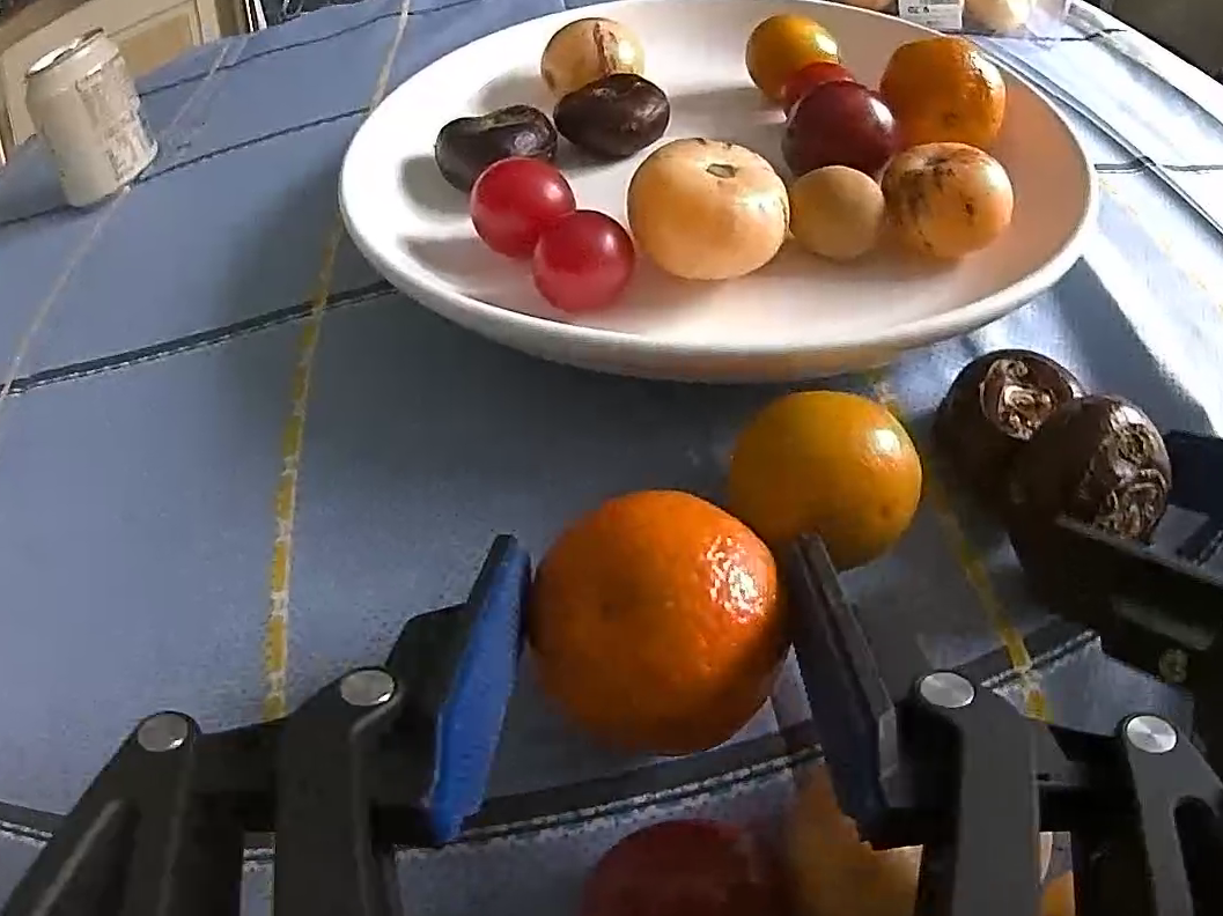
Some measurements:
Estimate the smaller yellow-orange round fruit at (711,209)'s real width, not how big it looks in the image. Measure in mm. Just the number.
43
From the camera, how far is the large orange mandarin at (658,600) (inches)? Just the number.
4.1
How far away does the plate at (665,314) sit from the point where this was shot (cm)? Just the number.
19.2
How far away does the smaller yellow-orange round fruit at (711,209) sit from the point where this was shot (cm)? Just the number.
18.0
